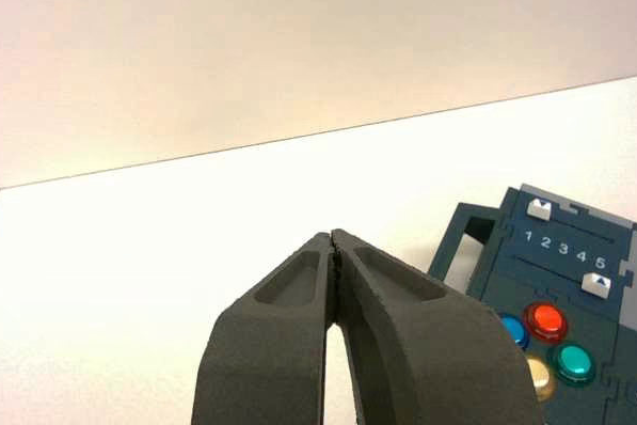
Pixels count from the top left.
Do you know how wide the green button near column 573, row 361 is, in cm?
2.7 cm.
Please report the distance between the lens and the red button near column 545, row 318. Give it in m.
0.354 m.
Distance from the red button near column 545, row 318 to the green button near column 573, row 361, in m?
0.034 m.
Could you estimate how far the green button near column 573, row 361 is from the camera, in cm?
33.2 cm.
